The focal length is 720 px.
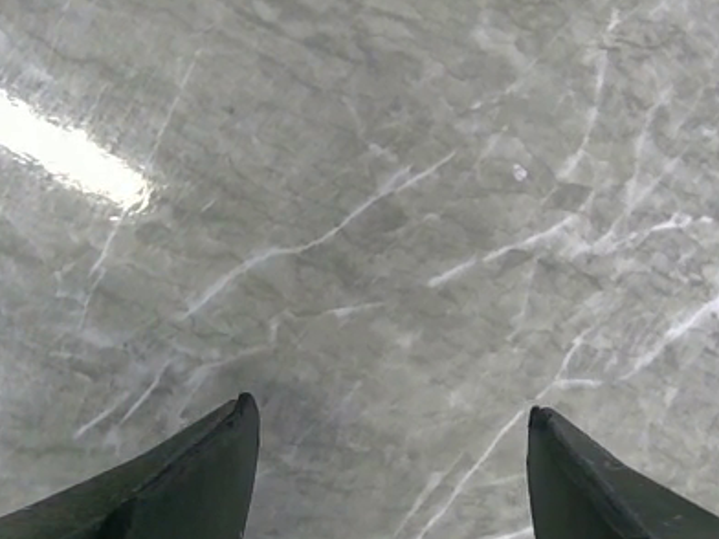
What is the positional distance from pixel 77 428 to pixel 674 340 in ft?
0.931

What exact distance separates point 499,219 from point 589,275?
58 mm

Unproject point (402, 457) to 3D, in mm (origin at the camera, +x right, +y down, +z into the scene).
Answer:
(19, 82, 307)

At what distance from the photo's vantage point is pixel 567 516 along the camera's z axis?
10.7 cm

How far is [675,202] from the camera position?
35.6cm

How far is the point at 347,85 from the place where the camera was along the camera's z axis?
0.291m

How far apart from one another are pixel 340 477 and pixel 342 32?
17.9 centimetres

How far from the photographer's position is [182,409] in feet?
0.895

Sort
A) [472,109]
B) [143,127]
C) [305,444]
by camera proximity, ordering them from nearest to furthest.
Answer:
[143,127] < [305,444] < [472,109]

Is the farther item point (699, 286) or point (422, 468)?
point (699, 286)

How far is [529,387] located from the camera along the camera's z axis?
12.96 inches

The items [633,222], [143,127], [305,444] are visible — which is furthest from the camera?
[633,222]

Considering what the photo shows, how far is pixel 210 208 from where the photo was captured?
10.78 inches

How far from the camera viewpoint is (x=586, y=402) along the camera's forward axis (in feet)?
1.123

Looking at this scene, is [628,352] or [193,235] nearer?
[193,235]

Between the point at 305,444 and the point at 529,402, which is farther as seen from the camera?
the point at 529,402

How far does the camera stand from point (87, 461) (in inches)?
10.30

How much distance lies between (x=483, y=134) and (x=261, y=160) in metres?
0.098

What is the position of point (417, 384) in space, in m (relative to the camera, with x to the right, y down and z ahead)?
(0.025, 0.050, 0.308)

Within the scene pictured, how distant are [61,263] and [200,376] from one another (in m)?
0.063

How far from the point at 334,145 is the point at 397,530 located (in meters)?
0.166

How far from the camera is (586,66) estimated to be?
0.332 metres

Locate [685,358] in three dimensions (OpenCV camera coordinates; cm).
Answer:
(17.3, 4.7, 36.5)
